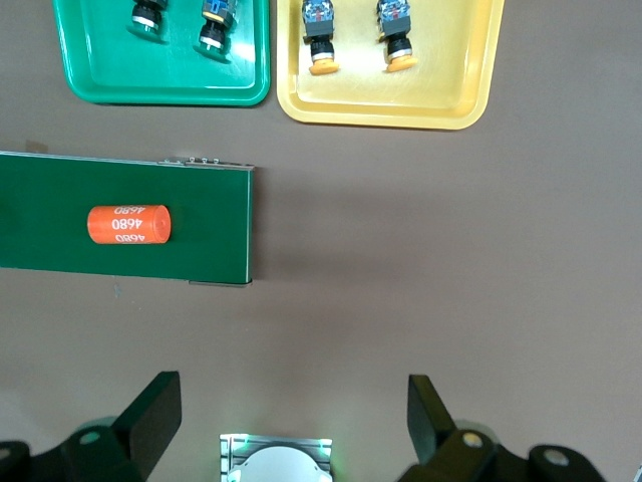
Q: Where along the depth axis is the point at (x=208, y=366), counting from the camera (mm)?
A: That's 638 millimeters.
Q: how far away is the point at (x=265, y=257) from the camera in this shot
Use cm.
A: Roughly 57.8 centimeters.
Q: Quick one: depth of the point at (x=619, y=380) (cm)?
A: Close to 64.9 centimeters.
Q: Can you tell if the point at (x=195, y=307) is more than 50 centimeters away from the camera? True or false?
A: True.
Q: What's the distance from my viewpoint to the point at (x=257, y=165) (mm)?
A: It's about 536 millimeters away.
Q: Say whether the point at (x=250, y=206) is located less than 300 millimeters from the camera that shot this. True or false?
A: False.
